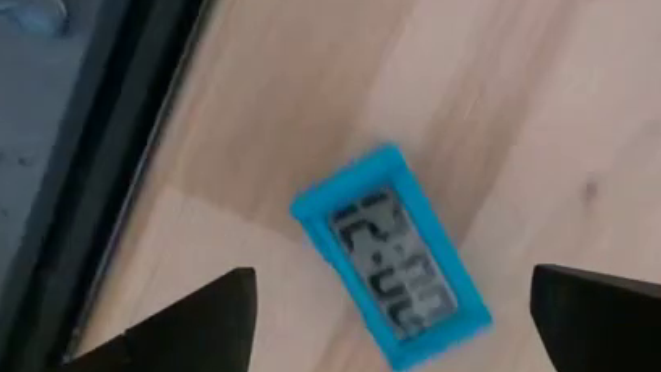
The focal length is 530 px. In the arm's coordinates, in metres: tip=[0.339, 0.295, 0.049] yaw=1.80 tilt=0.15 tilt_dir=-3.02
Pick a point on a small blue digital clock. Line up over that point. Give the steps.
Small blue digital clock: pixel (395, 256)
Spot straight below the gripper: (387, 235)
Error right in the picture: about 0.003 m
Error up in the picture: about -0.006 m
Picture right, in the arm's axes = (cos(yaw), sin(yaw)) = (cos(1.80), sin(1.80)) = (-0.227, 0.974)
Picture up, in the arm's axes = (-sin(yaw), cos(yaw)) = (-0.974, -0.227)
Move = error right * picture right + error up * picture up = 0.003 * (-0.227, 0.974) + (-0.006) * (-0.974, -0.227) = (0.005, 0.004) m
Goal = tip + move = (0.339, 0.295) + (0.005, 0.004) = (0.344, 0.299) m
Length of the move = sqrt(0.005^2 + 0.004^2) = 0.006 m
Lined up to begin with (within 0.02 m)? 0.006 < 0.02, so yes
